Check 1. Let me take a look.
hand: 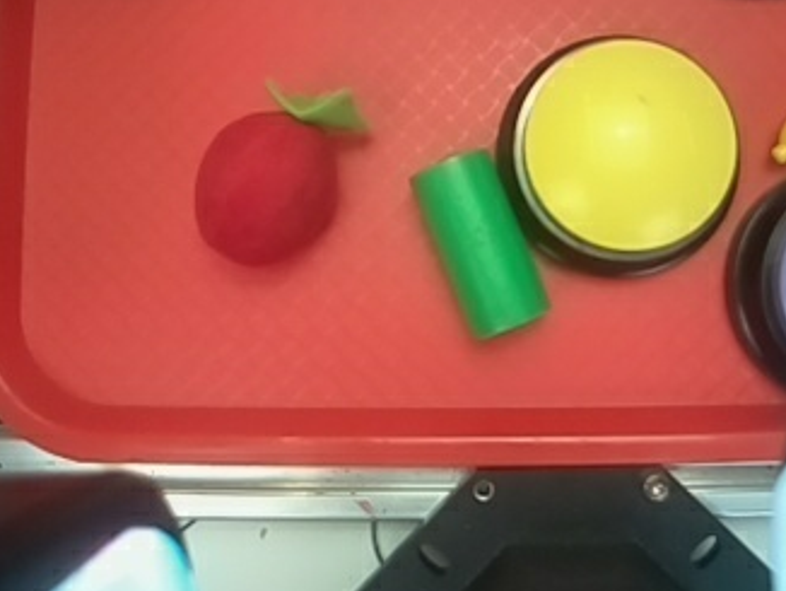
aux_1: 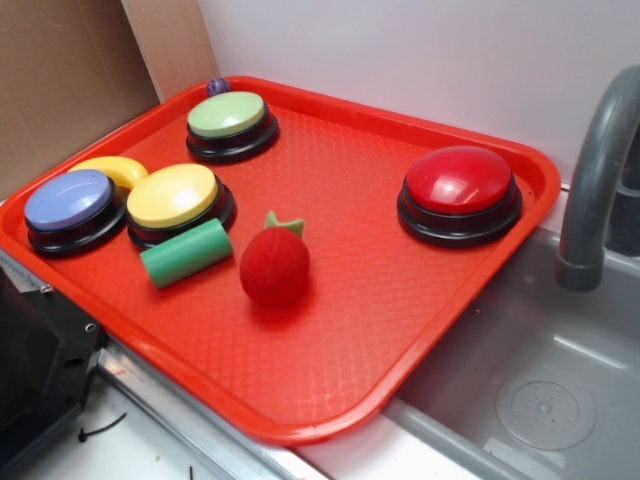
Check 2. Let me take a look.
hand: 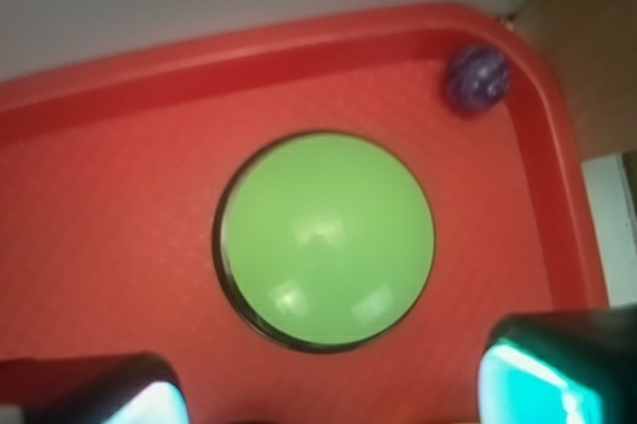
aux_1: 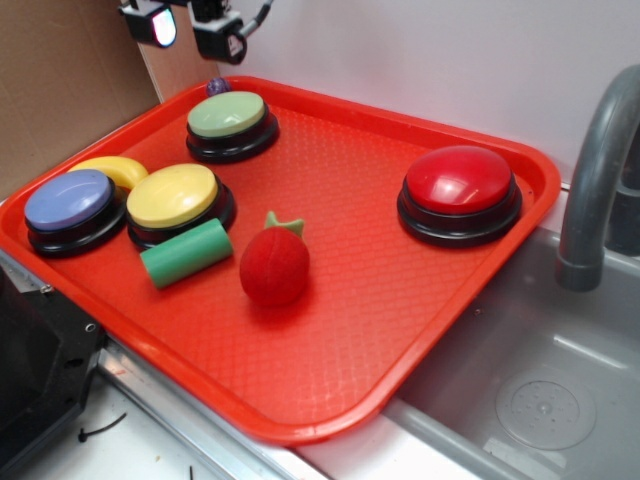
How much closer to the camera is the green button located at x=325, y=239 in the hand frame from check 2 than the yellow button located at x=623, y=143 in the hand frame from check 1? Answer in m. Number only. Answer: 0.129
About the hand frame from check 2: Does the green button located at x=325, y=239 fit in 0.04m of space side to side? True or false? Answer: False.
